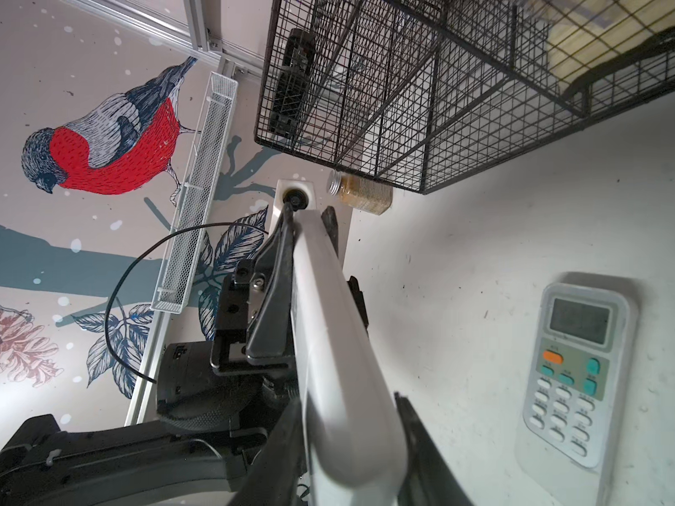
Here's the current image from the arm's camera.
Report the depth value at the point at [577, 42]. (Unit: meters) Its depth is about 0.174 m.
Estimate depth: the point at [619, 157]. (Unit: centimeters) Somewhere near 19.7 cm.
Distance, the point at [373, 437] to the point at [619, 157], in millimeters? I get 258 mm.
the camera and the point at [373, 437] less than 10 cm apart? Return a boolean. true
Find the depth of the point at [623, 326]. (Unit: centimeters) The depth is 16.7 cm.
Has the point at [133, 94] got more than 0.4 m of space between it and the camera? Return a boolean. true
